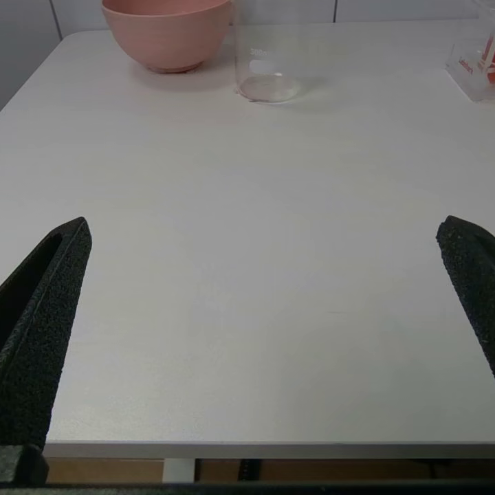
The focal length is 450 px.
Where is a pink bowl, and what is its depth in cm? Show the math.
Position in the image: (168, 31)
Edge pixels: (113, 36), (224, 36)
Size in the image = 224 - 113 = 111 px
Physical size ~ 12.4 cm
Depth = focal length * physical size / size in the image = 450 * 12.4 / 111 = 50.3 cm
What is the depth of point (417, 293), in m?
0.275
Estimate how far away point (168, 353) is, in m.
0.252
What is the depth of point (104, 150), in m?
0.409
